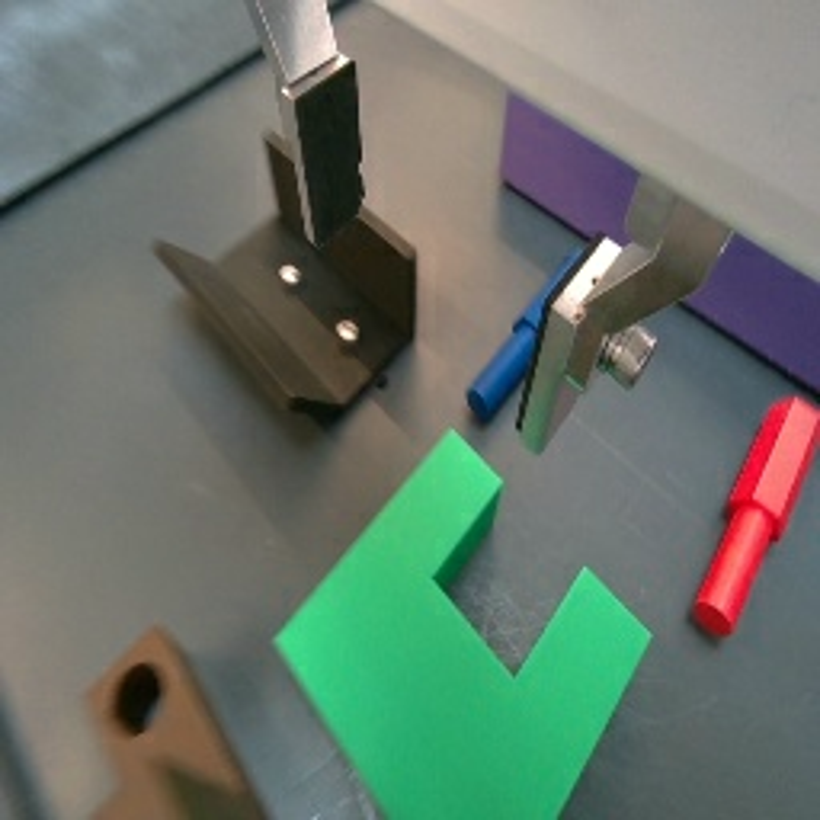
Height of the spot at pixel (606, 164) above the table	4.3 cm
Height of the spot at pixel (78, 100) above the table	2.5 cm
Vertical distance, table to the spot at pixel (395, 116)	0.0 cm
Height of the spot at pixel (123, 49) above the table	3.4 cm
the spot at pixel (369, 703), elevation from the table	3.0 cm
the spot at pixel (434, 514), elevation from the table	3.0 cm
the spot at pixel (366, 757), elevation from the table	3.0 cm
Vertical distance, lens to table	21.7 cm
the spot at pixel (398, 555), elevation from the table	3.0 cm
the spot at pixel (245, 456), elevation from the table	0.0 cm
